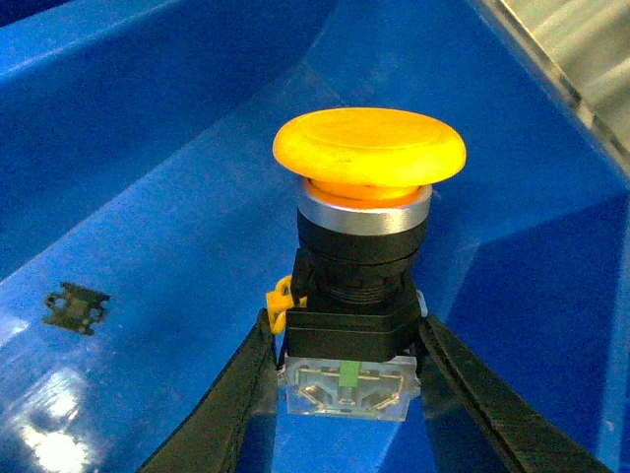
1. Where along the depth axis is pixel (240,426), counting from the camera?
around 6.6 cm
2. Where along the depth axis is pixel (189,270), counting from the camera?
around 30.6 cm
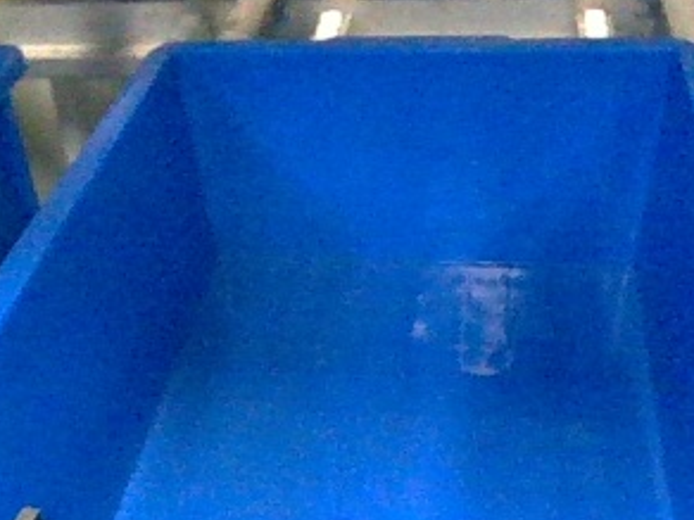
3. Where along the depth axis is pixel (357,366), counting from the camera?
around 63.9 cm
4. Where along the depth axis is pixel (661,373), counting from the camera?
around 58.2 cm
